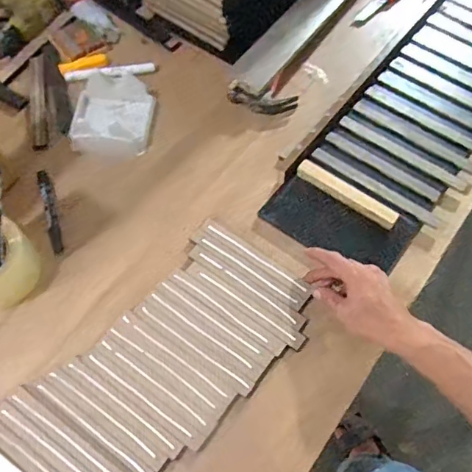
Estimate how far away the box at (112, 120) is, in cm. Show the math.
Edge pixels: (72, 116), (154, 116)
Actual size ≈ 11.9 cm
Size in the image = 154 - 72 = 82 px
Focal length ≈ 480 px
Distance = focal length * actual size / size in the image = 480 * 11.9 / 82 = 69.7 cm
